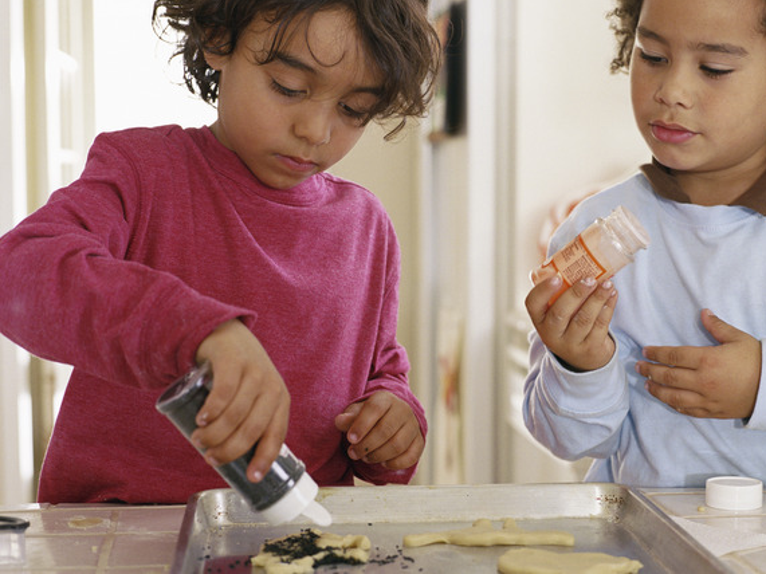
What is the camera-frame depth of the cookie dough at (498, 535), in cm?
82.8
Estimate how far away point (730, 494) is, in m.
0.905
